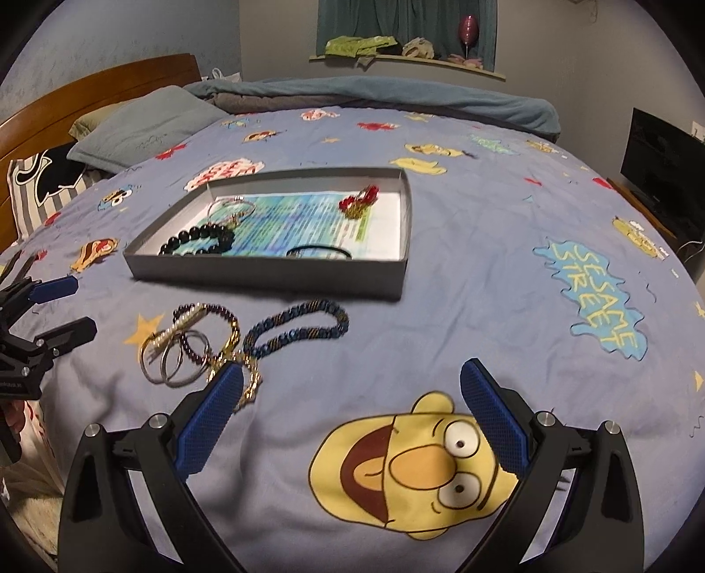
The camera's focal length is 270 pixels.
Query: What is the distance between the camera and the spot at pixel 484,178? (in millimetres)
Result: about 388 millimetres
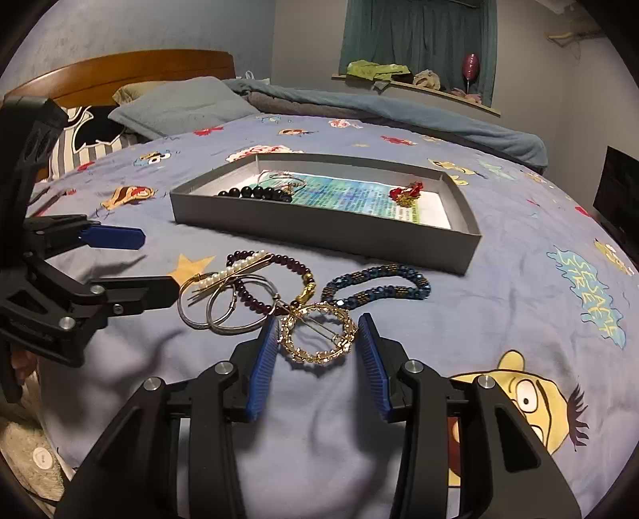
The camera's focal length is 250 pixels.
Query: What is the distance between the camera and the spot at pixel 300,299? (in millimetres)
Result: about 146 millimetres
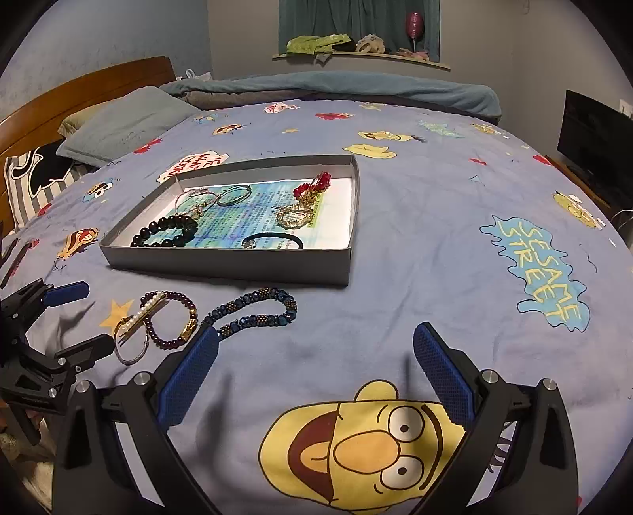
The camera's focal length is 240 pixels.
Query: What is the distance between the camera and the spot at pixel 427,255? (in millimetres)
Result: about 196 millimetres
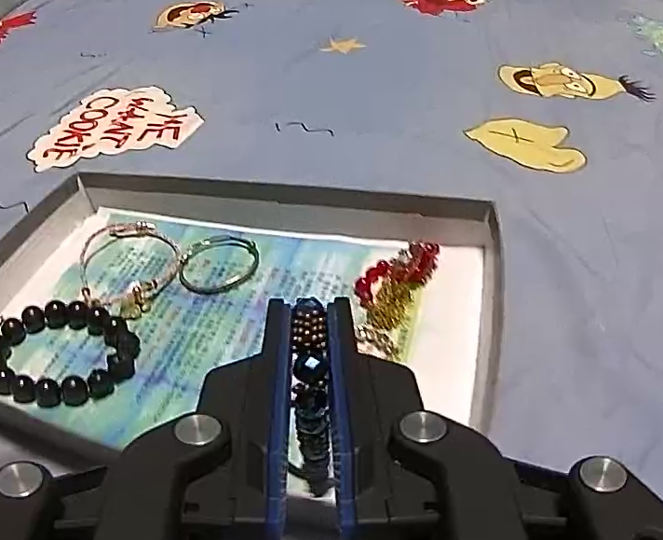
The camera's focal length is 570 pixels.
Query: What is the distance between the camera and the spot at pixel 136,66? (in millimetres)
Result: about 587 millimetres
